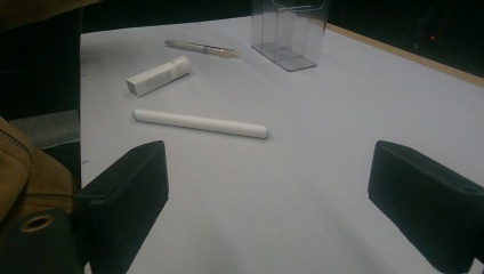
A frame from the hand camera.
(1) Where would you grab the tube located at (x=158, y=74), its right or left side, to pull it out toward the nearest side edge of the image?
Solution: left
(2) Which wording, farther from or closer to, turns 'the pen located at (x=201, y=47) is ___ the lens than the marker located at (x=200, y=123)' into an incorrect statement?
Solution: closer to
(3) Would a small pan to the right move the tube located at (x=158, y=74) closer to the edge of the picture?
Solution: yes
(4) If a sensor reports each object's distance from the lens in meters, which reading would be higher, the marker located at (x=200, y=123) or the pen located at (x=201, y=47)?
Solution: the pen
(5) If a gradient fades the image to black at its top edge, which of the marker located at (x=200, y=123) or the pen located at (x=201, y=47) would be dimmed more?
Solution: the pen
